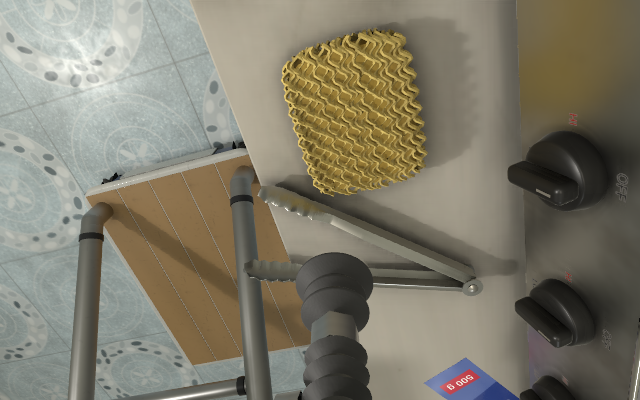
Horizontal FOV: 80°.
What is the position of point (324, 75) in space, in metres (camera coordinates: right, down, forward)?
(0.003, -0.077, 0.234)

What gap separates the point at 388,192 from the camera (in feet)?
0.977

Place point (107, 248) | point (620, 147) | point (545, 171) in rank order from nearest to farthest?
point (620, 147) < point (545, 171) < point (107, 248)

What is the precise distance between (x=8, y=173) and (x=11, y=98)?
0.821ft

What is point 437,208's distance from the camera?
0.303 m

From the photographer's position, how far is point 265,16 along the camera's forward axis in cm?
24.1

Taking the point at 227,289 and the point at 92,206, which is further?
the point at 227,289

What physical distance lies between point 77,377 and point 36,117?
72.7 cm

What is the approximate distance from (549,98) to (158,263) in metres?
1.144

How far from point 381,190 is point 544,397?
205 mm

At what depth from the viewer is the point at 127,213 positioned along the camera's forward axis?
3.481ft

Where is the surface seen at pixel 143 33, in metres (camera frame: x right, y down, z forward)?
(-0.452, -0.427, 0.972)

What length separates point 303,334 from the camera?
1266mm

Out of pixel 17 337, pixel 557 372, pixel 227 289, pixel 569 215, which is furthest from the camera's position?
pixel 17 337

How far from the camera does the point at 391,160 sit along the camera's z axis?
0.850ft

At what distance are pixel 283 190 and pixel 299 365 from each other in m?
1.437

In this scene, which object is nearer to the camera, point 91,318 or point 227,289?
point 91,318

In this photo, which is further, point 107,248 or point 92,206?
point 107,248

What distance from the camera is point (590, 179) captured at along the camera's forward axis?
7.26 inches

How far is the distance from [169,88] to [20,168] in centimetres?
56.1

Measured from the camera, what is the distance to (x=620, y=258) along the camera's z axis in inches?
7.75

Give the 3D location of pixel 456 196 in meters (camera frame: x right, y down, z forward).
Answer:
(0.107, -0.003, 0.298)

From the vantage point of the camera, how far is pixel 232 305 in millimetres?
1213
